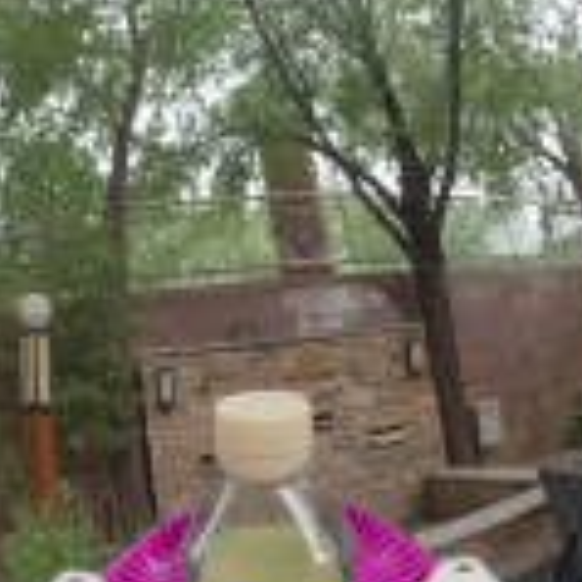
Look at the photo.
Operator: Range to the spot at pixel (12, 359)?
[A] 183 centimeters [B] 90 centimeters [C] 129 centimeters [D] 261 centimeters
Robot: [D] 261 centimeters
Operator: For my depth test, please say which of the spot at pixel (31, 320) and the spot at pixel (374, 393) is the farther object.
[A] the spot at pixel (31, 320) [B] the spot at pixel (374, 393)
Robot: [B] the spot at pixel (374, 393)
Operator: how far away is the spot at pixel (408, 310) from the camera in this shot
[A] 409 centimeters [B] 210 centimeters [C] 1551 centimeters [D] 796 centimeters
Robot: [A] 409 centimeters
